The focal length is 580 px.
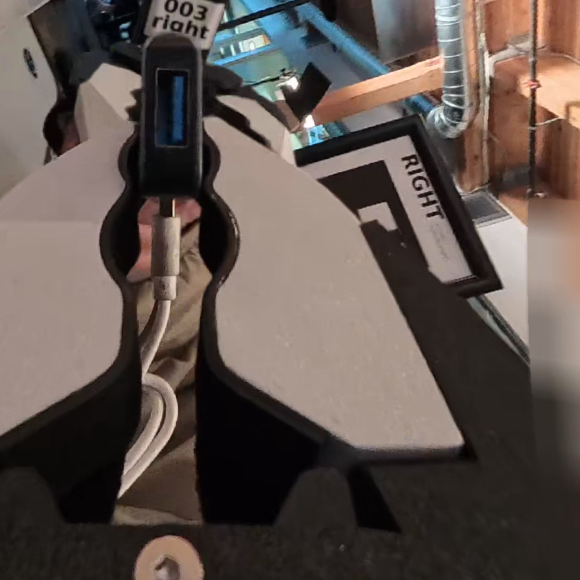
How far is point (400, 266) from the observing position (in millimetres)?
92

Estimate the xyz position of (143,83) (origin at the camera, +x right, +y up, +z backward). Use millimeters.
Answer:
(-25, 37, -94)

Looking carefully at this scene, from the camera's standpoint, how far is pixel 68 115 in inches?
9.20

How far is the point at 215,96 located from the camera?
257 mm

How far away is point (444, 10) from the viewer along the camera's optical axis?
12.895ft

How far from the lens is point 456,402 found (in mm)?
76

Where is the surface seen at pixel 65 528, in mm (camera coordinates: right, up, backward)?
(-21, -20, -54)

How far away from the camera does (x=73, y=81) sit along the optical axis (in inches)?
8.58

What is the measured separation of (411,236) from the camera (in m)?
0.776

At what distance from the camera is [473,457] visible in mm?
72

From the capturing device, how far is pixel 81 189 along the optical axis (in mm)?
95
